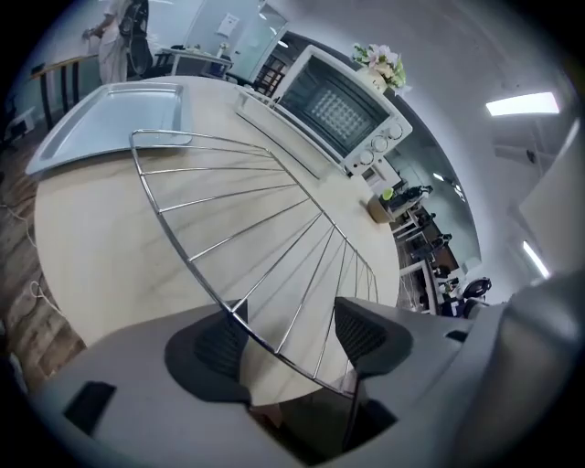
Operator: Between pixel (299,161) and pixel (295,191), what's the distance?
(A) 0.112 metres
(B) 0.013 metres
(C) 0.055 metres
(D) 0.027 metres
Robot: (A)
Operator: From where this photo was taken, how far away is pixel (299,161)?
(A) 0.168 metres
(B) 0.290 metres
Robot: (B)
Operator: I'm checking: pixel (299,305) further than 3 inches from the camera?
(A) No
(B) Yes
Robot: (B)
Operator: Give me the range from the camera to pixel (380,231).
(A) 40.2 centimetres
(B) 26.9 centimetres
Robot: (A)
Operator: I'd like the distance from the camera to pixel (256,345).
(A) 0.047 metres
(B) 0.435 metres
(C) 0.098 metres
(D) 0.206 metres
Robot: (C)
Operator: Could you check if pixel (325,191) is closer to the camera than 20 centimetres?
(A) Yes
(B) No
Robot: (B)
